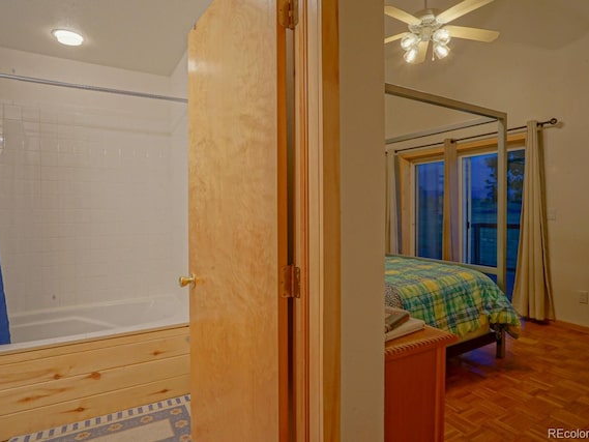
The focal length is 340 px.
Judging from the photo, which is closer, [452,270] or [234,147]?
[234,147]

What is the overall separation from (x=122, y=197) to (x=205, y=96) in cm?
207

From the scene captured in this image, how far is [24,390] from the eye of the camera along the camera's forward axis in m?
1.68

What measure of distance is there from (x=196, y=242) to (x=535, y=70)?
3.92 m

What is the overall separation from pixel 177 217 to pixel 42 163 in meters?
1.13

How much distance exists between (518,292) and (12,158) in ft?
15.9

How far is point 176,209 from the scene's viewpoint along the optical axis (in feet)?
9.94

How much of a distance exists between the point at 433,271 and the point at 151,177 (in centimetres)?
255

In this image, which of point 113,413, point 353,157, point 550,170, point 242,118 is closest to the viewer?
point 353,157

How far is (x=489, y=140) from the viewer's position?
390cm

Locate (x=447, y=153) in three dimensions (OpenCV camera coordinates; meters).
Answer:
(1.86, -0.82, 4.22)

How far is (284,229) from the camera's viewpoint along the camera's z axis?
884 millimetres

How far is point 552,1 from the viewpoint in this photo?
344cm

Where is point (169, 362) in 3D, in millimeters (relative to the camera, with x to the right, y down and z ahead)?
(-761, 860, 2038)

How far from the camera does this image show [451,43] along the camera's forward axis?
419cm

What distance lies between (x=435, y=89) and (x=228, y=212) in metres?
4.19

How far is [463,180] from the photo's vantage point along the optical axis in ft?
14.8

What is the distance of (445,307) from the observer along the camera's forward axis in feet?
7.29

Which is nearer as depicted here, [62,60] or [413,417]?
[413,417]

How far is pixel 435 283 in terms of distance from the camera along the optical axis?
2.28 metres

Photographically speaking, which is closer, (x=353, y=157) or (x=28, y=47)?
(x=353, y=157)

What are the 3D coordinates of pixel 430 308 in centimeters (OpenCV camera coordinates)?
(83, 54, 214)

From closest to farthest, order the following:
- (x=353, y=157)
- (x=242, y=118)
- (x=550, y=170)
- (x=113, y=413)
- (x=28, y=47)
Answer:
(x=353, y=157) < (x=242, y=118) < (x=113, y=413) < (x=28, y=47) < (x=550, y=170)
